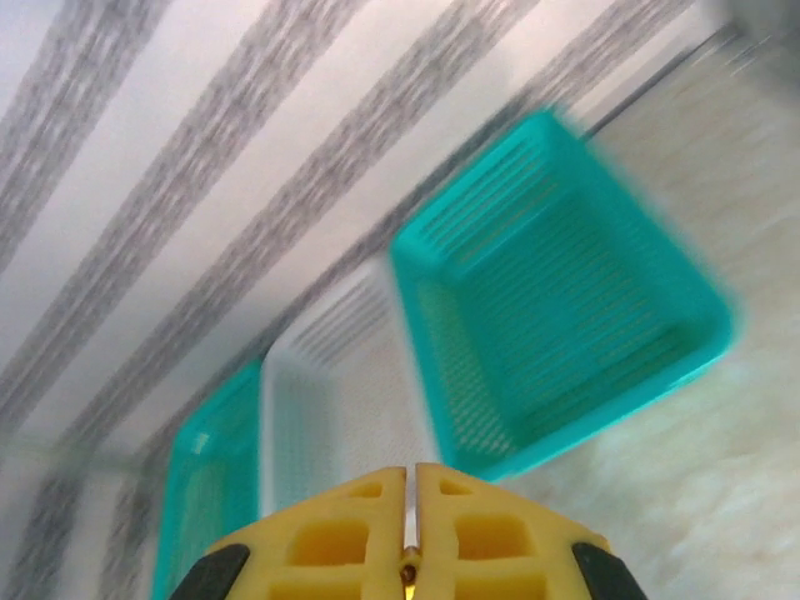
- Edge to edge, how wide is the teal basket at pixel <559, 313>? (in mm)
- Probably around 252 mm.
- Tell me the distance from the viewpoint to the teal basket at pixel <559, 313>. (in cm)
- 53.5 cm from the camera.
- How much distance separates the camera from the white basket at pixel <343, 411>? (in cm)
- 71.9 cm from the camera.
